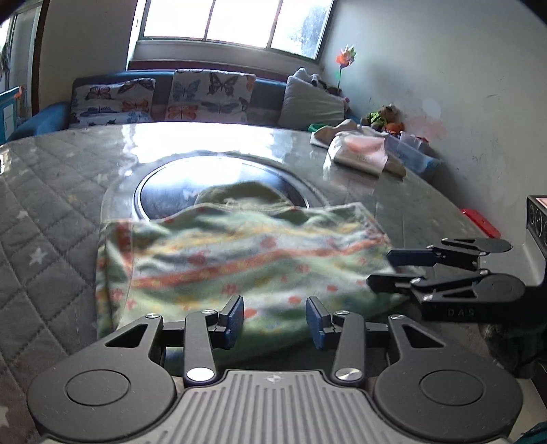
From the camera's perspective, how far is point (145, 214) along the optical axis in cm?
25.8

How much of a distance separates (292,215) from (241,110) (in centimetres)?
171.6

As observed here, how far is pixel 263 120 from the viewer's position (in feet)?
6.160

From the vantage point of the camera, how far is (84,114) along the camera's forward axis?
3.754 feet

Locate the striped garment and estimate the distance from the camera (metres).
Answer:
(239, 260), 0.208 metres

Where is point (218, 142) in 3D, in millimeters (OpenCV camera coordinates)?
(-113, -194, 475)

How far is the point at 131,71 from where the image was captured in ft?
4.414

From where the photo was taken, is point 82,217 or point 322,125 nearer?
point 82,217

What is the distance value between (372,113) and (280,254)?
221.8 cm

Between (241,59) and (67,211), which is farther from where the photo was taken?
(241,59)

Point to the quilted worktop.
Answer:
[51, 205]

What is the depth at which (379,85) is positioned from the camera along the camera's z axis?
187.6 centimetres

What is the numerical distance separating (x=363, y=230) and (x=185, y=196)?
0.225 m

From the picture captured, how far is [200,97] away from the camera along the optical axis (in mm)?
1533

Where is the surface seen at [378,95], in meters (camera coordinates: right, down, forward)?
(0.950, -1.336, 1.925)

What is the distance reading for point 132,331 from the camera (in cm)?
7.7

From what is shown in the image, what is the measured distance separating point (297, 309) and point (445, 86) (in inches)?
81.75

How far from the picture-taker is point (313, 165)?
0.484 metres

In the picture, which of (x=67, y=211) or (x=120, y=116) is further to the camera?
(x=120, y=116)
